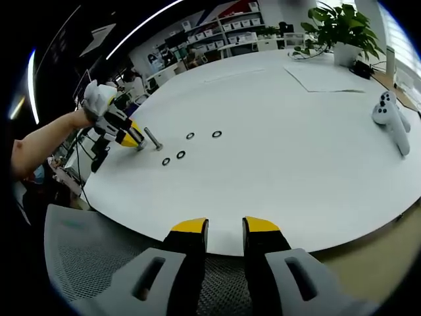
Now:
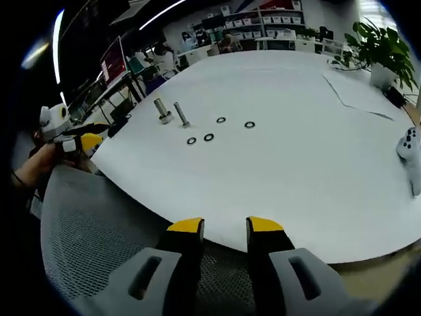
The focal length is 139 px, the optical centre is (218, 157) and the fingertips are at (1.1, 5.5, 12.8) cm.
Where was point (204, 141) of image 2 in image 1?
[177, 159]
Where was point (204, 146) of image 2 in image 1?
[179, 164]
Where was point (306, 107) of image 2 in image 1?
[272, 103]
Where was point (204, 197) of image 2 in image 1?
[188, 212]
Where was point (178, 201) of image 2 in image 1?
[166, 221]
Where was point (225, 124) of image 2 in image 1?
[195, 139]
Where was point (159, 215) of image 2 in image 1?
[153, 238]
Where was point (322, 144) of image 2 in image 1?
[293, 134]
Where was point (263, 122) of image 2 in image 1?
[230, 127]
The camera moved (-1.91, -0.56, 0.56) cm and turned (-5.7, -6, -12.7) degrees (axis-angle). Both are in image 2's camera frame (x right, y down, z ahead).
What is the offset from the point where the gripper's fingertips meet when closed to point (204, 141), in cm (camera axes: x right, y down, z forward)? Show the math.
Match in image 1: (177, 159)
Lens distortion: small
With the camera's turn undone = (177, 159) rotated by (5.7, 6, 12.7) degrees = (194, 138)
Shift in x = 194 − 204 = -10 px
Pixels from centre = 194 − 218 = -24 px
Depth = (focal length × move right − pixels from centre × move ahead) / shift = (139 × (-1.91) − (-24) × 0.56) / (-10) = (-265.49 − (-13.44)) / (-10) = -252.05 / (-10) = 25.2 cm
Right of the camera = (x − centre x) × depth / focal length = (204 − 218) × 25.2 / 139 = -2.5 cm
Down from the camera = (y − centre y) × depth / focal length = (141 − 157) × 25.2 / 139 = -2.9 cm
From the fingertips = (right, down, depth) − fingertips = (-2.5, -2.9, 25.2) − (1.1, 5.5, 12.8) = (-3.6, -8.4, 12.4) cm
Is that point where the fingertips would close? no
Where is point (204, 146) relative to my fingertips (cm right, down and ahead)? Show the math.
Match in image 1: (179, 164)
Lens distortion: small
With the camera's turn undone = (179, 164) rotated by (5.7, 6, 12.7) degrees = (195, 143)
Shift in x = 195 − 204 = -9 px, too small to triangulate
Estimated depth ≈ 24.1 cm
Right of the camera = (x − centre x) × depth / focal length = (204 − 218) × 24.1 / 139 = -2.4 cm
Down from the camera = (y − centre y) × depth / focal length = (146 − 157) × 24.1 / 139 = -1.9 cm
From the fingertips = (right, down, depth) − fingertips = (-2.4, -1.9, 24.1) − (1.1, 5.5, 12.8) = (-3.5, -7.4, 11.3) cm
Is that point where the fingertips would close? no
